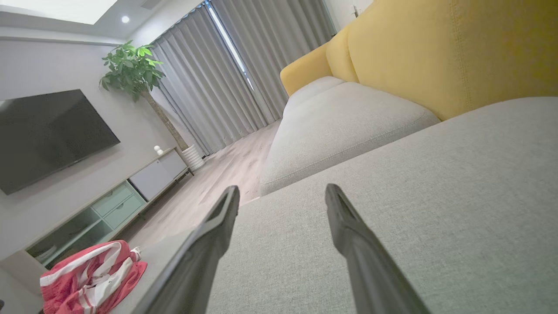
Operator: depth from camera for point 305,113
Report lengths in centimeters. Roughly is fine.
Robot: 111 centimeters
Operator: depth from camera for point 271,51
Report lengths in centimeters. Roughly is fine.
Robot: 335 centimeters
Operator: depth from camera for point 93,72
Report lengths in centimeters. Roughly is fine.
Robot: 270 centimeters
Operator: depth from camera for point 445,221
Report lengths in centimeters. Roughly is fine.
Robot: 22 centimeters
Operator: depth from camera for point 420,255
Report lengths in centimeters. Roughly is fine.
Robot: 20 centimeters
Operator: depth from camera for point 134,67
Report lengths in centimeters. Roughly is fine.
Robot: 278 centimeters
